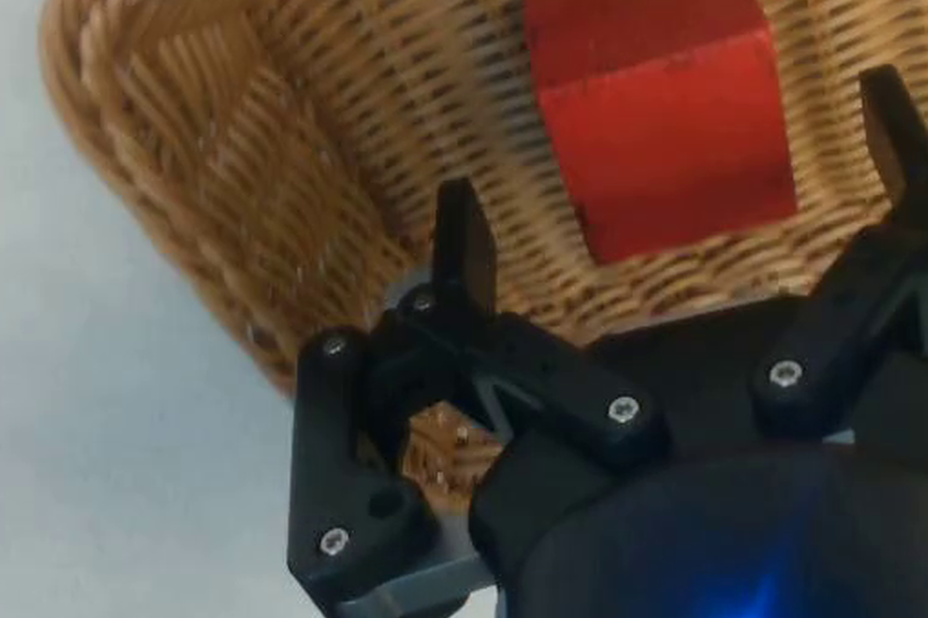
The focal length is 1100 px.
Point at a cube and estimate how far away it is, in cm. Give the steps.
Position in the image: (662, 93)
Edge pixels: (546, 129), (776, 67)
Apparent span = √((776 - 546)² + (129 - 67)²) = 238 px
Actual span ≈ 4.8 cm
Distance = focal length × actual span / apparent span = 1100 × 4.8 / 238 = 22.2 cm
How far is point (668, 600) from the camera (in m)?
0.109
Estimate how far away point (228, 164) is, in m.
0.257
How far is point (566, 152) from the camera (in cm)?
23.3
